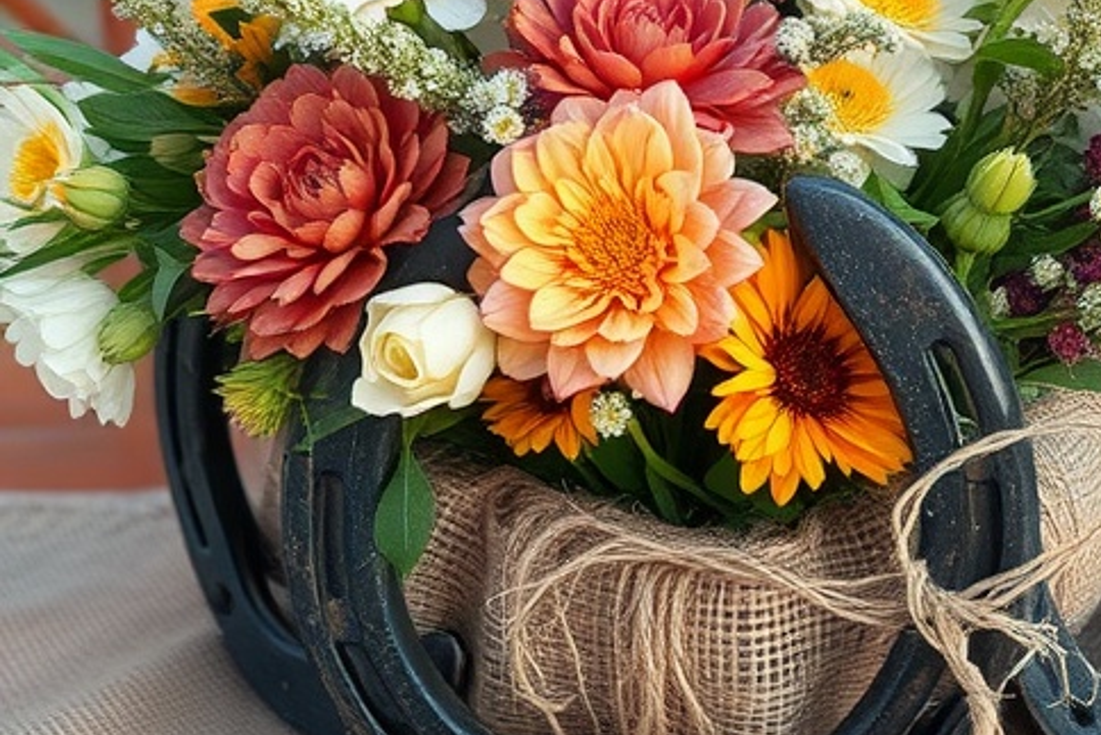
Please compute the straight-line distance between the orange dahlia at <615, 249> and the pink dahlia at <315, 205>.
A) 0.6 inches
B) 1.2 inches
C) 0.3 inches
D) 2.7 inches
D
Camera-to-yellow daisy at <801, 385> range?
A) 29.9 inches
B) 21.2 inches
A
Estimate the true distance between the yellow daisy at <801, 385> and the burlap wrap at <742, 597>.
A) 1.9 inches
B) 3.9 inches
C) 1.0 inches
A
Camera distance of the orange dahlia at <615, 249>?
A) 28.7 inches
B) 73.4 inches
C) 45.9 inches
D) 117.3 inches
A
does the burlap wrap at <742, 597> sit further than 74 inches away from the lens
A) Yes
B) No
B
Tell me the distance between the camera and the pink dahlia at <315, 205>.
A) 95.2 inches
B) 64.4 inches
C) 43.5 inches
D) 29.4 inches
D
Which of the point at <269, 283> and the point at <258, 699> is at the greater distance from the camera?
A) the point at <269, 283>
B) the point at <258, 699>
B
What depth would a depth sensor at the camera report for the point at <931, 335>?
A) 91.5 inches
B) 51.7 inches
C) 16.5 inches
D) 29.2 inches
D
